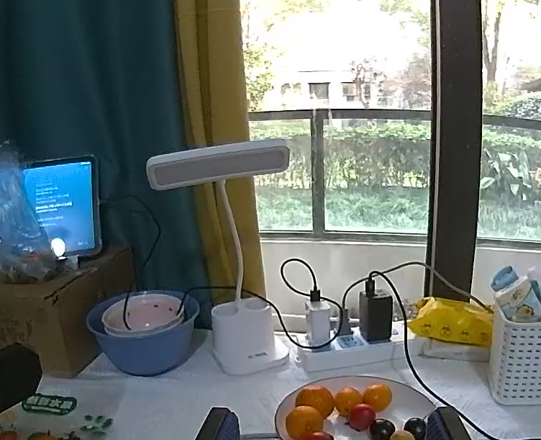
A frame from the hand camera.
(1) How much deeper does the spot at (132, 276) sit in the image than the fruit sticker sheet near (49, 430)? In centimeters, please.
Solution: 30.0
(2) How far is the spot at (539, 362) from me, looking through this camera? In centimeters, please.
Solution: 42.3
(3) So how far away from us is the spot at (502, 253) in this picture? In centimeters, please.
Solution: 197.9
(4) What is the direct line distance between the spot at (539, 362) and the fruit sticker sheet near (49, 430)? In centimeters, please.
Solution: 59.7
